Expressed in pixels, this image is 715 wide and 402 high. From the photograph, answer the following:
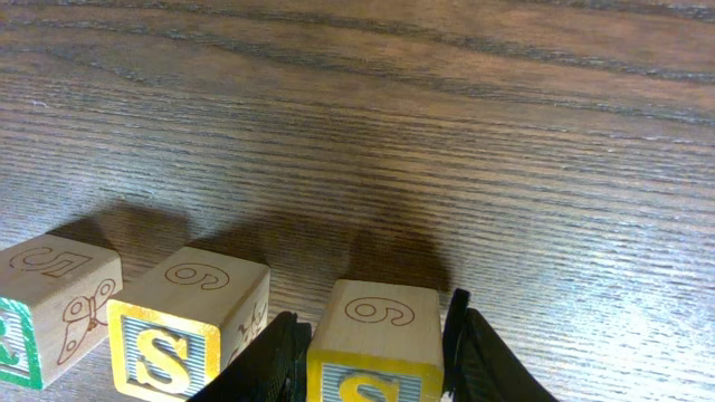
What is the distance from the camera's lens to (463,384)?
86mm

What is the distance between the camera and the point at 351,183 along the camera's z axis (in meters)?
0.101

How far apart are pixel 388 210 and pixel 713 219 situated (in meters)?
0.080

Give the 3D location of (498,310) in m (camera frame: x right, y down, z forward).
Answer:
(0.042, 0.032, 0.105)

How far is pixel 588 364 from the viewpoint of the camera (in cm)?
10.5

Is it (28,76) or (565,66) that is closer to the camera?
(565,66)

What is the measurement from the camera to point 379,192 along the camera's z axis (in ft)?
0.330

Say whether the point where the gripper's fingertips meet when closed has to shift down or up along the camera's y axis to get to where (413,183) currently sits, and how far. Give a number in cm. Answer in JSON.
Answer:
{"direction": "up", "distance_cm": 3.9}

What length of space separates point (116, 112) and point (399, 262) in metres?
0.095

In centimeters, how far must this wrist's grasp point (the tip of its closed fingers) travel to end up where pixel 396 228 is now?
3.0

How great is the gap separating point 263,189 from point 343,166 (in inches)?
0.99

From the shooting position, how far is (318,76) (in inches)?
3.71

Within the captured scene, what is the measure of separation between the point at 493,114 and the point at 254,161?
6.6 centimetres

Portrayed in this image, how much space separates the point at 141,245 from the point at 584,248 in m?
0.134

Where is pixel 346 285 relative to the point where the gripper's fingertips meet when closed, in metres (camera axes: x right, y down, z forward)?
(-0.002, -0.010, 0.009)

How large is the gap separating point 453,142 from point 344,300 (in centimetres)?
5.1

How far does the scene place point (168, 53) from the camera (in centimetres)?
9.9

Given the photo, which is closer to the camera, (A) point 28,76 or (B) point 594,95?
(B) point 594,95

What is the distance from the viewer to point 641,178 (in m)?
0.089

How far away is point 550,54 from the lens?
0.084 m

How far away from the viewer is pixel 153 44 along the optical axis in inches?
3.90

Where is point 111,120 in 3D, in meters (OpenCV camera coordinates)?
(-0.073, -0.024, 0.108)

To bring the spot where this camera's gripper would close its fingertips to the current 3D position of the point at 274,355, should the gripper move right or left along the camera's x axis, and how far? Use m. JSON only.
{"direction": "left", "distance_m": 0.017}

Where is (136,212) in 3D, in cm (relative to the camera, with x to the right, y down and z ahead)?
(-7.0, 0.4, 11.6)
